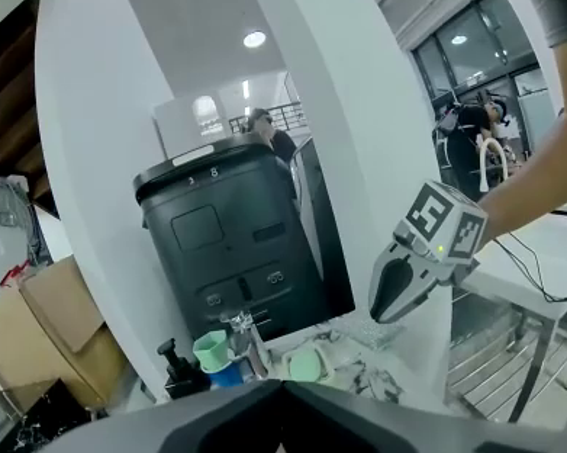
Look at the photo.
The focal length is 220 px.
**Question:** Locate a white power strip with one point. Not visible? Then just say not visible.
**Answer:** not visible

